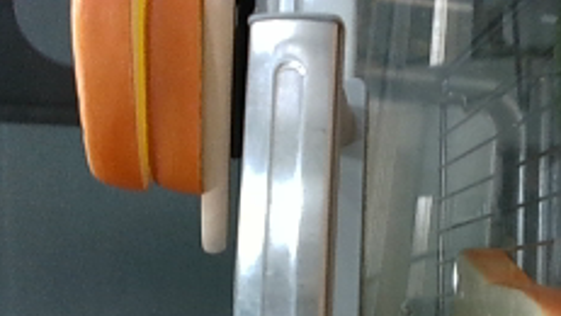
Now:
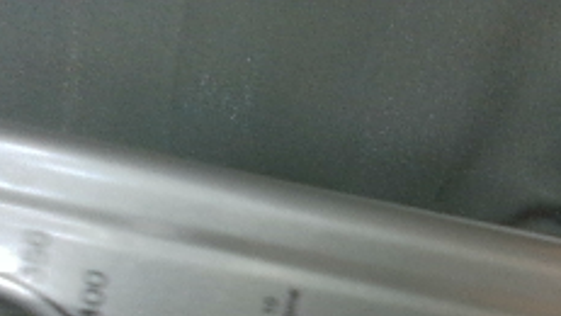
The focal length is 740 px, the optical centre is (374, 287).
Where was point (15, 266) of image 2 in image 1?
out of view
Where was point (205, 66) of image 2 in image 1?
out of view
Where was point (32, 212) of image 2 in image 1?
out of view
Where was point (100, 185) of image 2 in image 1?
out of view
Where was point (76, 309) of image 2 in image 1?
out of view
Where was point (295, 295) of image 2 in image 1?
out of view
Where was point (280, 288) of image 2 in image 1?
out of view
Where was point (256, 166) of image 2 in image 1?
out of view
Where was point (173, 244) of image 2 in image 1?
out of view
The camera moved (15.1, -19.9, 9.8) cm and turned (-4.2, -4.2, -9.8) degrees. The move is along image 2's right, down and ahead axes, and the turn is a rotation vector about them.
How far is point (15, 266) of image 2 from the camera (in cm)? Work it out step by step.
Same point in image 1: out of view, so can't triangulate
Depth ~ 9.0 cm
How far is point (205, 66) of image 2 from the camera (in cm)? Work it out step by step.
Same point in image 1: out of view, so can't triangulate
Depth ~ 34.7 cm
